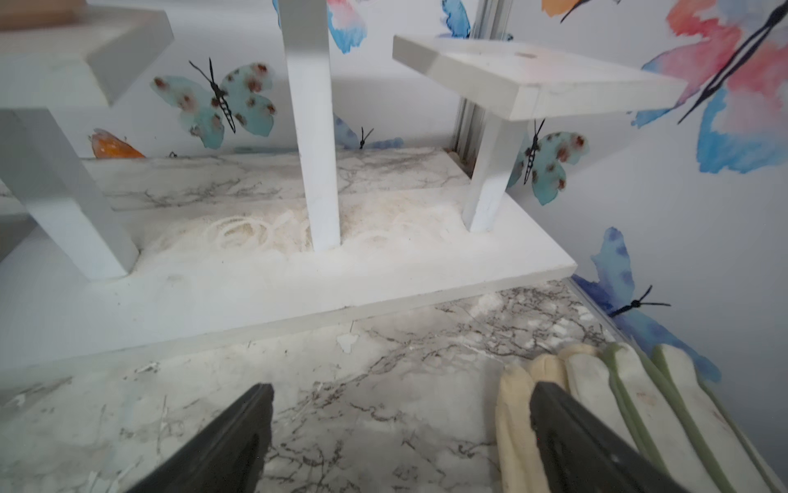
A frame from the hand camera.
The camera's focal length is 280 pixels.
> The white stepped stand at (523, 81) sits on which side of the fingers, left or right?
right
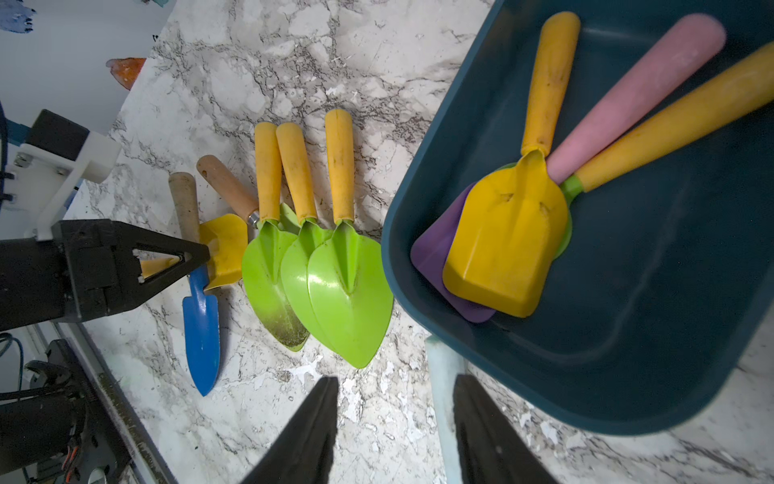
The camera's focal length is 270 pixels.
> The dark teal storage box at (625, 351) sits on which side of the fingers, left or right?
right
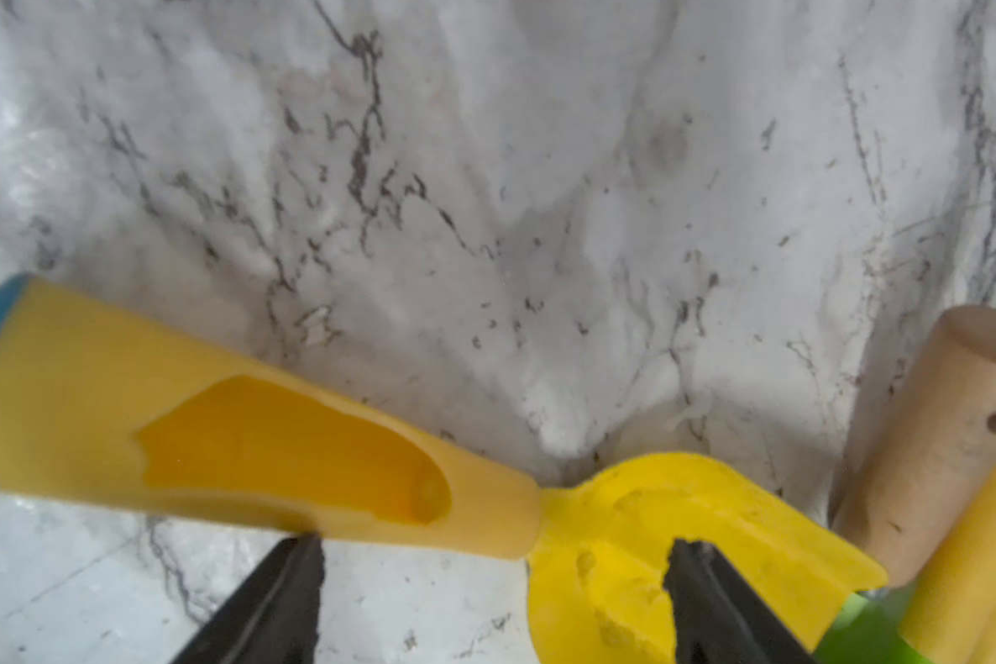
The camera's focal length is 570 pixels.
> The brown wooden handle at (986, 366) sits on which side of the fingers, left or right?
right
